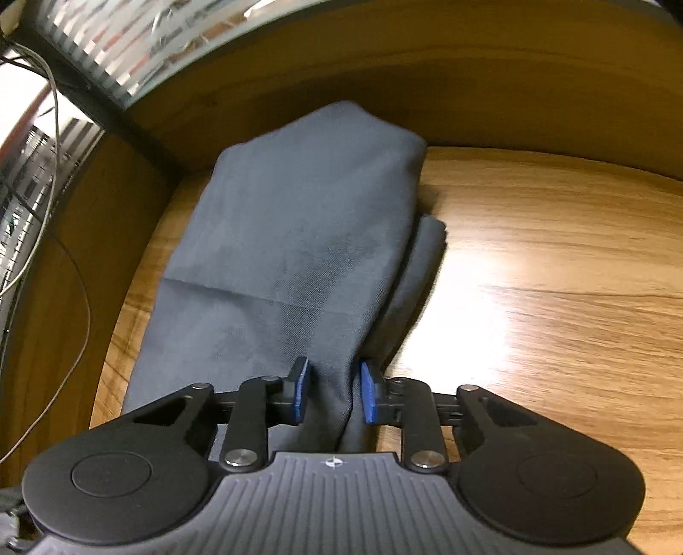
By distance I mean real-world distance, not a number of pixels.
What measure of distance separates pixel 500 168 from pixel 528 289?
0.10 m

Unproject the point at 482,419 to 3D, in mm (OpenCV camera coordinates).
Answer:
(36, 32, 68)

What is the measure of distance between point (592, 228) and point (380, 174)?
0.14 m

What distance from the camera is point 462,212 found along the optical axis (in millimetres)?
199

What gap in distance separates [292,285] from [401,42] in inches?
6.65

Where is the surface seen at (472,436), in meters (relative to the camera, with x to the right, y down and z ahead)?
(0.034, 0.036, 0.068)

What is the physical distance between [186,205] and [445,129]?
0.982 ft

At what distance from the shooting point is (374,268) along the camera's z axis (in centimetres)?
14.3

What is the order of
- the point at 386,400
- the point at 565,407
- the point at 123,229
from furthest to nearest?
the point at 123,229
the point at 565,407
the point at 386,400

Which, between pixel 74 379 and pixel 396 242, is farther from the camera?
pixel 74 379

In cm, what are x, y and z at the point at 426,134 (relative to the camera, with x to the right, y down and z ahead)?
(7.2, -12.5, 22.4)

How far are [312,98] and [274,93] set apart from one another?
0.04 meters

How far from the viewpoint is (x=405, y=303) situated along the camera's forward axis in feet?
0.50

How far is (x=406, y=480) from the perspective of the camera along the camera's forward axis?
0.164ft

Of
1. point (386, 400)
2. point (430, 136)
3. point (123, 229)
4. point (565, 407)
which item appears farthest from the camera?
point (123, 229)

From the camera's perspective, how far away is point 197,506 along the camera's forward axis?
0.04m

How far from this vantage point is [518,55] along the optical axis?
12.9 cm

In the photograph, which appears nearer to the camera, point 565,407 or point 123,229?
point 565,407

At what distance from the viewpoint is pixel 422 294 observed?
7.52 inches

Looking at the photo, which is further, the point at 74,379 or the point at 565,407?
the point at 74,379

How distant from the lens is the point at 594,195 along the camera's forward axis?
157mm

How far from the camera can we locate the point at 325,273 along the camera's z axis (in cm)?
14.8

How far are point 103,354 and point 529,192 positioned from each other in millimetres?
465
